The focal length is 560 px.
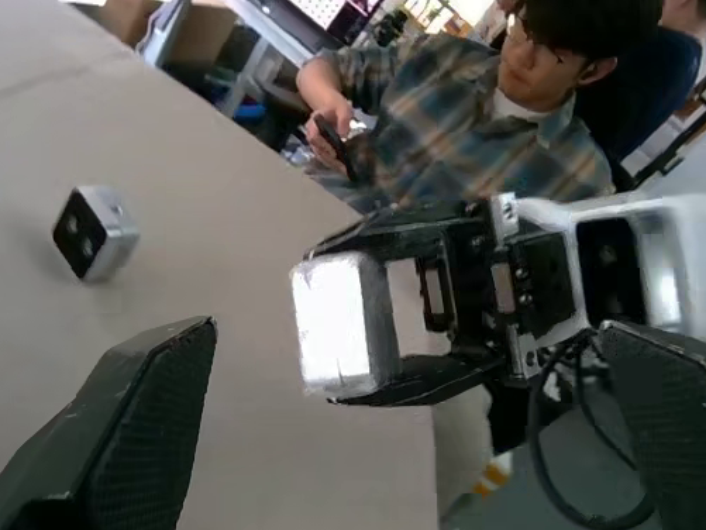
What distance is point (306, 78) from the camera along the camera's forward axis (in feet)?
3.421

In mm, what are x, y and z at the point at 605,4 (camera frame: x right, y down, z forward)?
(366, -378, 821)

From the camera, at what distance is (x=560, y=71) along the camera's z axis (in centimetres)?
88.0

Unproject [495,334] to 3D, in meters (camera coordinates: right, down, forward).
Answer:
(0.054, 0.027, 0.210)

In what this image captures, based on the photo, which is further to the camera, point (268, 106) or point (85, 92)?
point (268, 106)

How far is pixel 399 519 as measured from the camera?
321 millimetres

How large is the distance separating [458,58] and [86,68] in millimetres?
701

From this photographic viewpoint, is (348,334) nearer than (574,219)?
Yes

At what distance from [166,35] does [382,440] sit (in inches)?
49.86

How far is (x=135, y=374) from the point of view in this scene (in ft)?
0.237

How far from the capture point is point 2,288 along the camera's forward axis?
27.1cm

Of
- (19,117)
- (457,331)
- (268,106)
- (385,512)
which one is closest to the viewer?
(457,331)

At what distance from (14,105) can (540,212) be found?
14.42 inches

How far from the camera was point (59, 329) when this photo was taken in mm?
274

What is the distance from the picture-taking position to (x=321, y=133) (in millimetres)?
905

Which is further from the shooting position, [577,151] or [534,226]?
[577,151]

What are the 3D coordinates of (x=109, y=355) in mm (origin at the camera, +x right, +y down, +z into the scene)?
(-35, 13, 79)

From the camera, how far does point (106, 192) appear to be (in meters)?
0.310

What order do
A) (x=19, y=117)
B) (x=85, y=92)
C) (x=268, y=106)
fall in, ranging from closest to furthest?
1. (x=19, y=117)
2. (x=85, y=92)
3. (x=268, y=106)

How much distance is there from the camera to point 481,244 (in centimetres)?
20.7

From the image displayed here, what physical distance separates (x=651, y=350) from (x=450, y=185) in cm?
88.5

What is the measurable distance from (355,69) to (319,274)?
0.966 meters

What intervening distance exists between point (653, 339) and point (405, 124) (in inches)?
36.87
